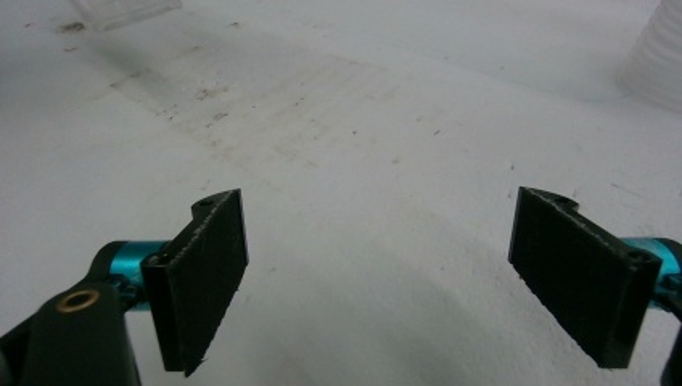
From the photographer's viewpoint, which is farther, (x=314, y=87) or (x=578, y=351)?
(x=314, y=87)

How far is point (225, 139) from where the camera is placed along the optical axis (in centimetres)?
19.4

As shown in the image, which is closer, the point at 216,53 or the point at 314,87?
the point at 314,87

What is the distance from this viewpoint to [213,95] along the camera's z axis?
0.746 ft

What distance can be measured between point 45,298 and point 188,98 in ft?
0.456

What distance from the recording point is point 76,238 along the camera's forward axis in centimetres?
15.1

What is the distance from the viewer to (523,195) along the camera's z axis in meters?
0.090

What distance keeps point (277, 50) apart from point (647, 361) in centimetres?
26.9

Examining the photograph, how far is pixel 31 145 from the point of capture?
199 mm

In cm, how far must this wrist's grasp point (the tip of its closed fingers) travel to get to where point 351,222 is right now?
3.8

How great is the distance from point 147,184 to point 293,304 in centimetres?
10.2

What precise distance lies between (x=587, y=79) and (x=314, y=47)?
0.187m

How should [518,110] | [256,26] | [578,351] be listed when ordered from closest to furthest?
[578,351]
[518,110]
[256,26]

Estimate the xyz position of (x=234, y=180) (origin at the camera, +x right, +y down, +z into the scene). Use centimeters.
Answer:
(-5.2, -0.6, 17.1)

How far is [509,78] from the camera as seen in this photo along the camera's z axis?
224 mm

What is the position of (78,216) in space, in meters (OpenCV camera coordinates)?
(-0.121, 0.011, 0.160)

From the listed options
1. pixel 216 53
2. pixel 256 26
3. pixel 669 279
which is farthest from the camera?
pixel 256 26

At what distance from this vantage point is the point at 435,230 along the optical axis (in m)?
0.144

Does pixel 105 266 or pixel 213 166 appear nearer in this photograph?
pixel 105 266

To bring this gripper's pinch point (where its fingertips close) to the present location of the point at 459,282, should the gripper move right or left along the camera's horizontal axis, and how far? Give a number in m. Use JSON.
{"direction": "right", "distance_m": 0.035}

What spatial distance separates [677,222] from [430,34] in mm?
202

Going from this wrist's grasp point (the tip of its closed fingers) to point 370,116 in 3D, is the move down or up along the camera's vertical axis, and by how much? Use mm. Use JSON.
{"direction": "up", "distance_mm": 50}

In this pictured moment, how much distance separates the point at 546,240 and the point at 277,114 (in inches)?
6.42

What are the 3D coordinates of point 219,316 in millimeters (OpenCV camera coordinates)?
(-28, 29, 81)

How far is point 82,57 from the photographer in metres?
0.278

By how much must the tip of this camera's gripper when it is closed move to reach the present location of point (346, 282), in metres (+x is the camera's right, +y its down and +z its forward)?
(-0.007, 0.027, 0.018)

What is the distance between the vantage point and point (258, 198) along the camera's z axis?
0.162 metres
